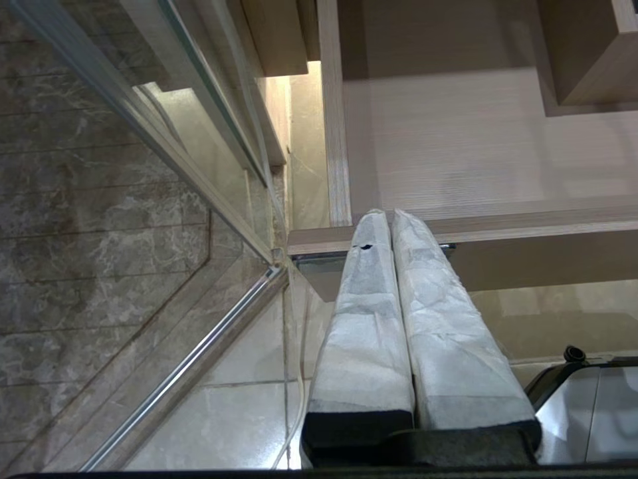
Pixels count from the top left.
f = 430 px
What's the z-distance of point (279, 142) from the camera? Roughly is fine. 26 inches
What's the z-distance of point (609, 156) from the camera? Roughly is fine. 18 inches
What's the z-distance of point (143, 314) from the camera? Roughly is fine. 27 inches
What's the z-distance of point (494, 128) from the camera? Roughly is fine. 19 inches
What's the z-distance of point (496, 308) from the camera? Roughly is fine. 27 inches
